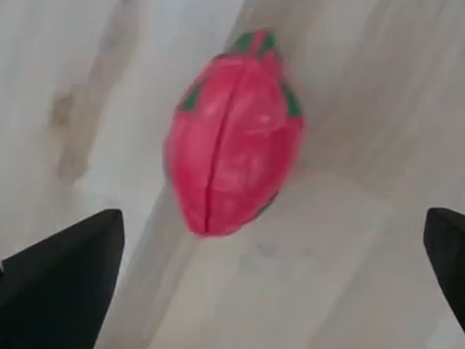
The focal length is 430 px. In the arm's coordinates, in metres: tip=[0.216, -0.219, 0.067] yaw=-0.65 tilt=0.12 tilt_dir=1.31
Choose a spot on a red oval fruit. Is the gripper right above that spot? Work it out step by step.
Red oval fruit: at (232, 143)
Where the gripper would land: (274, 188)
Offset right in the image ≈ -0.014 m
Offset up in the image ≈ 0.016 m
Image right, in the arm's axes = (cos(yaw), sin(yaw)) = (cos(-0.65), sin(-0.65)) = (0.796, -0.605)
Image up, in the arm's axes = (-sin(yaw), cos(yaw)) = (0.605, 0.796)
Move = offset right × image right + offset up × image up = -0.014 × (0.796, -0.605) + 0.016 × (0.605, 0.796) = (-0.001, 0.021) m
Target = tip + move = (0.216, -0.219) + (-0.001, 0.021) = (0.215, -0.198) m
Length of the move = √((-0.001)² + 0.021²) = 0.021 m
Lined up (within 0.02 m)? 0.021 ≥ 0.02, so no
